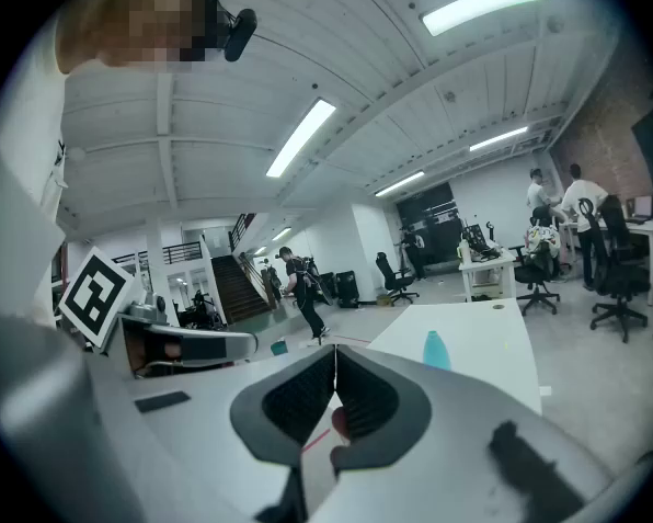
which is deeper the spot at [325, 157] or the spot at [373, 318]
spot at [373, 318]

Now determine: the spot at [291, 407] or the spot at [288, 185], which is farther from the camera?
spot at [288, 185]

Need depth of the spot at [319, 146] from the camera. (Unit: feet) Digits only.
7.8

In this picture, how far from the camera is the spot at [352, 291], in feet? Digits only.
13.1

